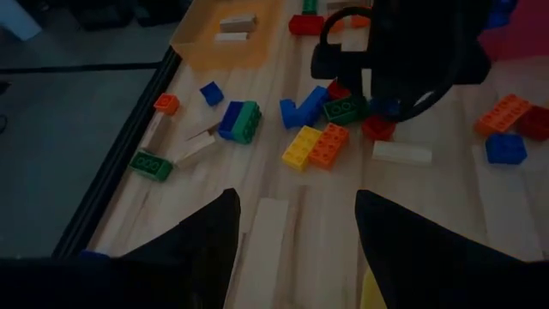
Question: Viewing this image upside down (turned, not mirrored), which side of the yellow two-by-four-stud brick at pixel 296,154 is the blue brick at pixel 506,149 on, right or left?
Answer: left

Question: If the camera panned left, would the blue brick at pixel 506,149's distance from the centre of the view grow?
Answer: yes

